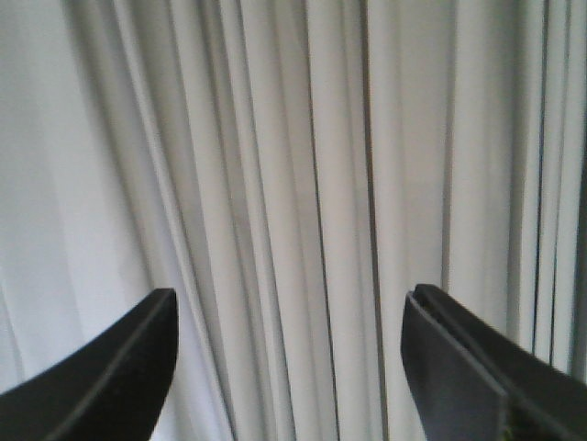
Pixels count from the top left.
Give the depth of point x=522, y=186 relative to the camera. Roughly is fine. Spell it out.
Eight hundred forty-nine millimetres.

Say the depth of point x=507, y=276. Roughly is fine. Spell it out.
Nine hundred thirty-five millimetres.

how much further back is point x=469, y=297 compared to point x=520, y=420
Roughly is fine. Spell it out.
Eight hundred forty-nine millimetres.

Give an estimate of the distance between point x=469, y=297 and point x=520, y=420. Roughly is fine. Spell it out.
Nine hundred eighteen millimetres.

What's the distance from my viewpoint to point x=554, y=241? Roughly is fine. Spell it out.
Eight hundred forty-eight millimetres.

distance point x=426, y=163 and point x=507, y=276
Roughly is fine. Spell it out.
Two hundred eighty-eight millimetres.

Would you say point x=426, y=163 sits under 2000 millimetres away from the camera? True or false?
True.

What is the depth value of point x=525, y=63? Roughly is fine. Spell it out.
Eight hundred six millimetres.

